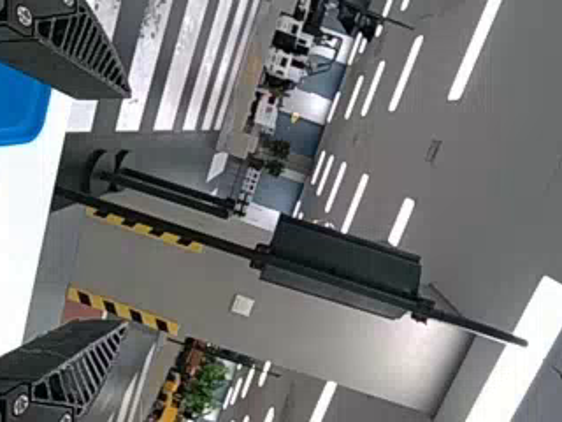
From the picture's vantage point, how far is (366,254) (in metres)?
1.751

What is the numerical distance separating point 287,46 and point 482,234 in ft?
21.573

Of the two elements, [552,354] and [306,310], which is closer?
[552,354]

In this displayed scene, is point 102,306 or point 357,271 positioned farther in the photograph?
point 102,306

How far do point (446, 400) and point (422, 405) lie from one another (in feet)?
0.533

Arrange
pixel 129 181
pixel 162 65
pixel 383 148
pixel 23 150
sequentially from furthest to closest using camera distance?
pixel 383 148 > pixel 162 65 > pixel 129 181 > pixel 23 150

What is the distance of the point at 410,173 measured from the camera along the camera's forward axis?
4.543 metres

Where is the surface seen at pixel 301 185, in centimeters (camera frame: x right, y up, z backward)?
(57.6, 74.0, -1107.1)

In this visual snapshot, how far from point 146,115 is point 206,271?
4.226ft

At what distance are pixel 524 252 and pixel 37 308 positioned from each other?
2873mm

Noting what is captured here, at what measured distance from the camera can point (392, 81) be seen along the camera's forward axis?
6.750 metres

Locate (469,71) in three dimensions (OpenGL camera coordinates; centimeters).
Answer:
(187.9, 139.5, -381.6)

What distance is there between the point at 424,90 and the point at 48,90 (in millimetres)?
5257

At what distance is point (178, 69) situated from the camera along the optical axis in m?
3.148

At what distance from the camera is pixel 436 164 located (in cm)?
391.1

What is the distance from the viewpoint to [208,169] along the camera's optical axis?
20.201 feet

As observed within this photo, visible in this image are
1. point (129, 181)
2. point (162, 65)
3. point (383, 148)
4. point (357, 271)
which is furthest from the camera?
point (383, 148)

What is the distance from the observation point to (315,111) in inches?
415.85

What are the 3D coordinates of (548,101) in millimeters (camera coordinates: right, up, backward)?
(1761, 724, -2530)

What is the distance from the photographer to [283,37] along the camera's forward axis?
795.4 cm

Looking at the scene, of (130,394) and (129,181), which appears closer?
(129,181)

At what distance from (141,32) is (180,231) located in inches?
54.67

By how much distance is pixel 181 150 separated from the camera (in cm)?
415.7
